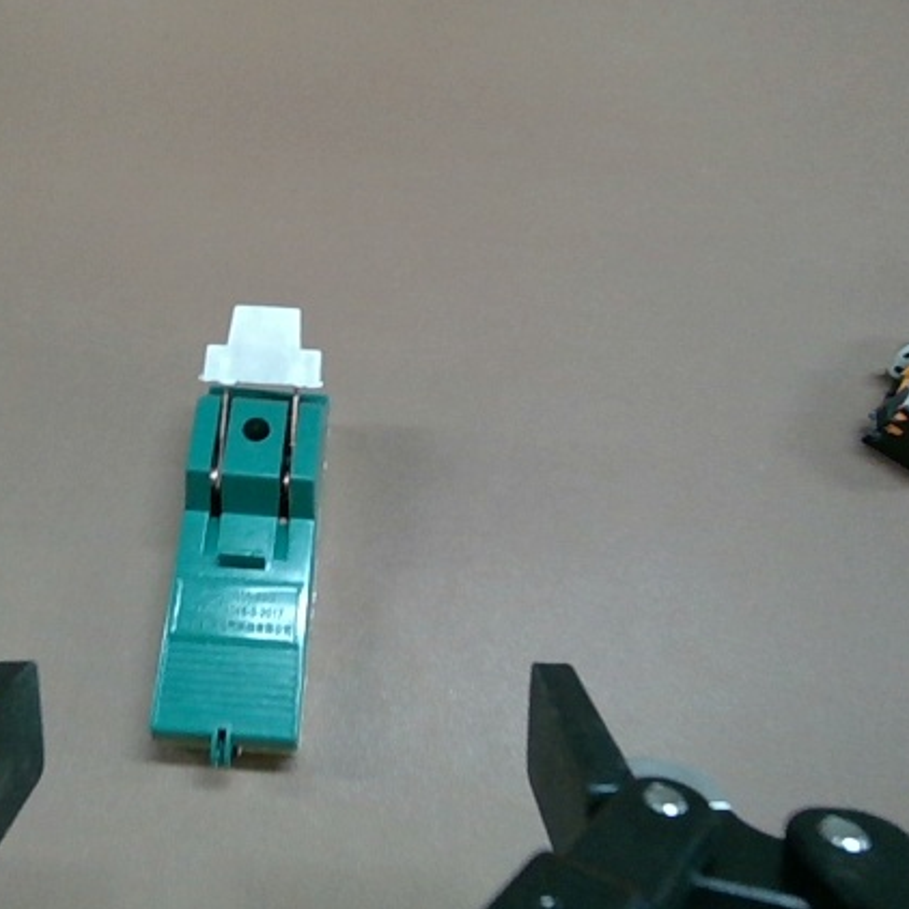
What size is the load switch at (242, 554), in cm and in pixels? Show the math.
Physical size ≈ 14.0 cm
Opposite edges: (221, 766), (267, 309)
Size in the image = sqrt((267 - 221)^2 + (766 - 309)^2) = 459 px
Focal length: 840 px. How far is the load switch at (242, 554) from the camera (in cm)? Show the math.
Depth = focal length * physical size / size in the image = 840 * 14.0 / 459 = 25.6 cm
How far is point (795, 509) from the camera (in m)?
0.313
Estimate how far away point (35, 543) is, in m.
0.291
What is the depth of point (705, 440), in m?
0.326
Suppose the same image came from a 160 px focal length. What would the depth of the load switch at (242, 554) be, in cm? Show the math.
Depth = focal length * physical size / size in the image = 160 * 14.0 / 459 = 4.9 cm
